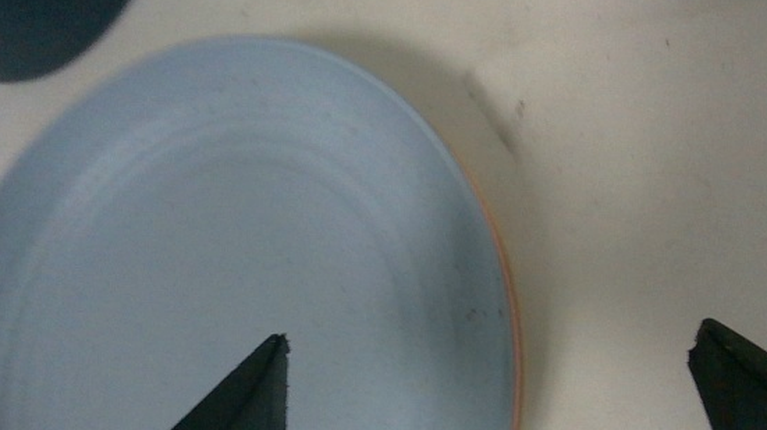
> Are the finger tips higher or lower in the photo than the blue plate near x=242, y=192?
lower
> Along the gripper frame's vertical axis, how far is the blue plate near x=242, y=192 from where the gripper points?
3.5 centimetres down
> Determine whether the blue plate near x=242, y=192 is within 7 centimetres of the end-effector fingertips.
no
